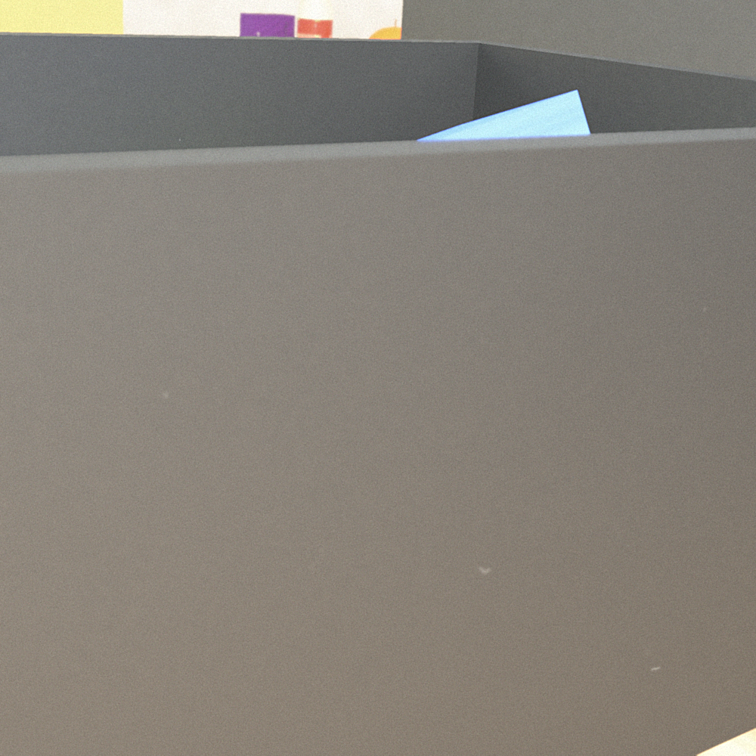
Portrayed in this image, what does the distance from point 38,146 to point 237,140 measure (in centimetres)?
5.9

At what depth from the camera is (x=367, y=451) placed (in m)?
0.171

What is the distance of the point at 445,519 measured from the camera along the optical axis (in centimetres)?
18.4

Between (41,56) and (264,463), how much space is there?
0.198m

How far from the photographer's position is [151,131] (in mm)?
344

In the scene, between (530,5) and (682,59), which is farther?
(530,5)

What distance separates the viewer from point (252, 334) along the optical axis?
155mm

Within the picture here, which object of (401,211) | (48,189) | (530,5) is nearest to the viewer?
(48,189)

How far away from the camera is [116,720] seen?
0.160 meters

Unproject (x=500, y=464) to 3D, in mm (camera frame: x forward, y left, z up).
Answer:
(187, -18, -13)

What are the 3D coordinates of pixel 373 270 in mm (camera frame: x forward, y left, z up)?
(162, 1, 14)

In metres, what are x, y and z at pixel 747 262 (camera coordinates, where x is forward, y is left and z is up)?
(0.207, -0.061, 0.019)

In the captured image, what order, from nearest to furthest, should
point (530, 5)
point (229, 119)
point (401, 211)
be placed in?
point (401, 211)
point (229, 119)
point (530, 5)

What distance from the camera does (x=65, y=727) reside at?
0.511 ft

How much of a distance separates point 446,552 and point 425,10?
1.918ft

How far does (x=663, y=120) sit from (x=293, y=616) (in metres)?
0.219

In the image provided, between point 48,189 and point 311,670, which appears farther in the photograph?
point 311,670

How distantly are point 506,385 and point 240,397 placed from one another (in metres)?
0.045

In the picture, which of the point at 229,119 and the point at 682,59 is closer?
the point at 229,119

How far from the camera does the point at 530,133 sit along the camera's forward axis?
0.232 meters

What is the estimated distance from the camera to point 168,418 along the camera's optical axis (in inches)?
5.95

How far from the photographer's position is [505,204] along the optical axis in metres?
0.172

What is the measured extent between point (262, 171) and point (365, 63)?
9.44 inches
